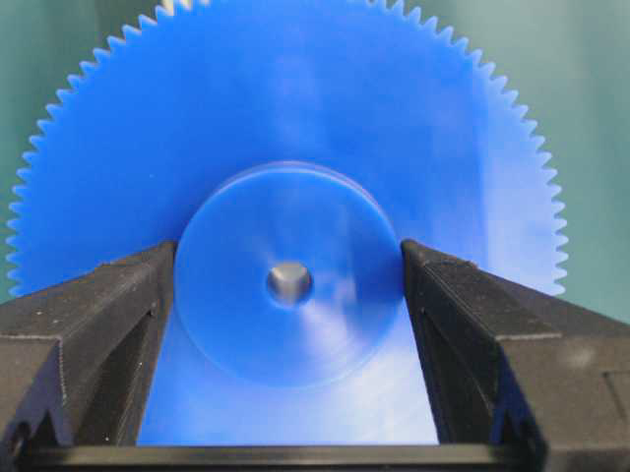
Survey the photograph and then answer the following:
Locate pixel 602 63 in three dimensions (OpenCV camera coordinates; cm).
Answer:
(12.5, -7.0, 26.0)

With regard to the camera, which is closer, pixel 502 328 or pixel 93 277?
pixel 502 328

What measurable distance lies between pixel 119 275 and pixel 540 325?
0.08 meters

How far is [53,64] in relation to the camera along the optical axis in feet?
1.01

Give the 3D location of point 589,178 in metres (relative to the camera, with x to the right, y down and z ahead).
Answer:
(0.118, -0.022, 0.258)

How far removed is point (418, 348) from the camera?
5.72 inches

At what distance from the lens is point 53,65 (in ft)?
1.01

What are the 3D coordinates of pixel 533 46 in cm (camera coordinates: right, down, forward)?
(9.7, -7.9, 26.6)

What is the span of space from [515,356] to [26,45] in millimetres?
298

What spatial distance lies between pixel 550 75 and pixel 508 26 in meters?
0.03

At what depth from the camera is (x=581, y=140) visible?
0.26 m

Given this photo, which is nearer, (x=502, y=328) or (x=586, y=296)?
(x=502, y=328)

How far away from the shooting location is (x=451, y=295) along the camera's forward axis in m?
0.12

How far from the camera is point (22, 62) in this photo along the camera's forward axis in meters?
0.31

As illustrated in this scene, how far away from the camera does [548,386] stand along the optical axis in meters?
0.09

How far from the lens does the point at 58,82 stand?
0.999ft

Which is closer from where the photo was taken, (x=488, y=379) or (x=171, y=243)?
(x=488, y=379)

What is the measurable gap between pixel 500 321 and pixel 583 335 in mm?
14

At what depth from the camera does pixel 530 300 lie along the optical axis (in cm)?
11.3

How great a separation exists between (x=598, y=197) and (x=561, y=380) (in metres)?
0.19

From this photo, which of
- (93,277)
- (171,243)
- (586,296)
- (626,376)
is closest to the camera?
(626,376)

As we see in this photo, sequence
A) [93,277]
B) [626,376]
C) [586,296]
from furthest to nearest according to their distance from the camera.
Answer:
1. [586,296]
2. [93,277]
3. [626,376]
